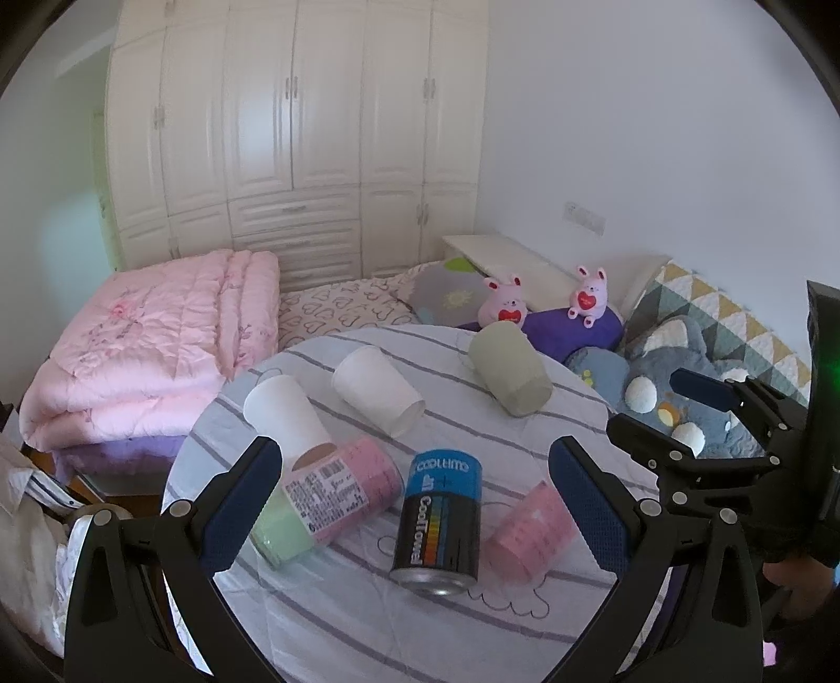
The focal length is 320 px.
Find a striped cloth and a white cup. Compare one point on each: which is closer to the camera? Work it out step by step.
Striped cloth: pixel (328, 617), depth ≈ 17.7 cm
White cup: pixel (366, 380), depth ≈ 32.7 cm
Compare the depths: 17.7 < 32.7
Closer: striped cloth
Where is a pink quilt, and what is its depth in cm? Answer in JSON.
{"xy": [161, 335], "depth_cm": 73.2}
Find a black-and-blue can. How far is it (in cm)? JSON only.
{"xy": [436, 556], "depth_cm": 18.0}
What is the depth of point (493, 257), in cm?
150.4
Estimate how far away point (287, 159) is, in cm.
149.4
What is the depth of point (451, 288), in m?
1.271
